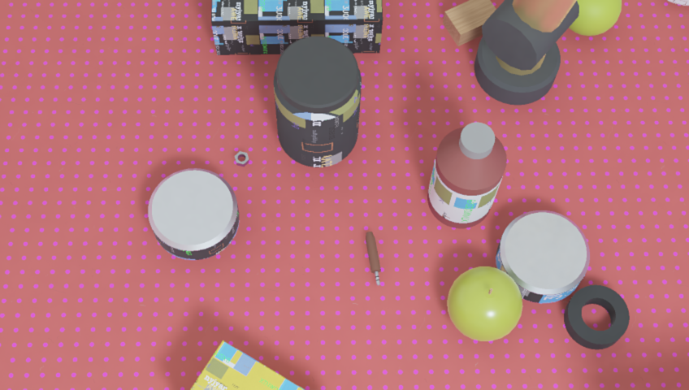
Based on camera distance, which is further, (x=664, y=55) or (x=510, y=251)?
(x=664, y=55)

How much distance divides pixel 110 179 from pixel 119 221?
46 mm

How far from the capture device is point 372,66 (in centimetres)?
112.7

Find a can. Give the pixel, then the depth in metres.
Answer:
(543, 255), 1.010 metres

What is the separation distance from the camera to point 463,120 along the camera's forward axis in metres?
1.104

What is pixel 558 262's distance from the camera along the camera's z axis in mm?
1007

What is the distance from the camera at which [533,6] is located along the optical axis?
3.192 ft

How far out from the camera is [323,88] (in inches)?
38.17

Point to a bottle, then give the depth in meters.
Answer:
[466,175], 0.963 meters

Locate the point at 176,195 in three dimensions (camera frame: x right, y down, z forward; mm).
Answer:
(-160, 0, 1027)

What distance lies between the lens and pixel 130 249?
1042mm

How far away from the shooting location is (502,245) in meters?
1.015

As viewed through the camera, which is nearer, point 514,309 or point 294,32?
point 514,309

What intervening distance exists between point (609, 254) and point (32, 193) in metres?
0.570

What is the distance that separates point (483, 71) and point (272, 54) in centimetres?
22.0

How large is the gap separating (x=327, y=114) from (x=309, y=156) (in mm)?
83

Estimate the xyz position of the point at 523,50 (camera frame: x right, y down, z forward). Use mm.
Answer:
(169, -136, 1019)

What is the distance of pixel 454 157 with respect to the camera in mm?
963
